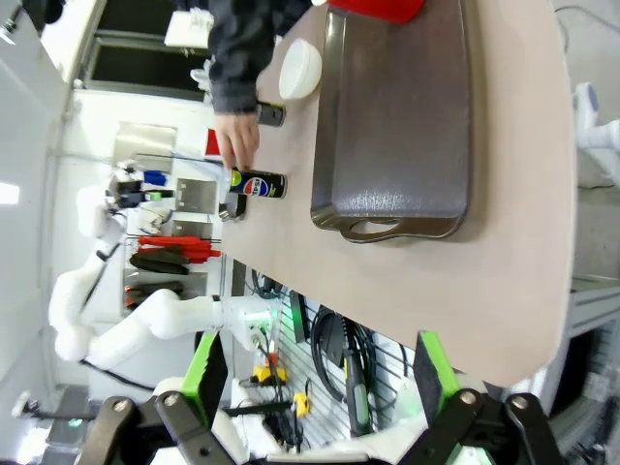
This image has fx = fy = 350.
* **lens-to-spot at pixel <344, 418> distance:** 71 cm.
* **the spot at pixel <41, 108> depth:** 288 cm.
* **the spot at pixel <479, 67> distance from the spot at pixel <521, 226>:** 15 cm.
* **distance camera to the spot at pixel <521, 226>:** 24 cm.
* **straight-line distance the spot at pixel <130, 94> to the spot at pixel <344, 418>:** 473 cm.
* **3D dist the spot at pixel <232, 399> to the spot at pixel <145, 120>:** 403 cm.
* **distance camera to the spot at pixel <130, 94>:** 396 cm.
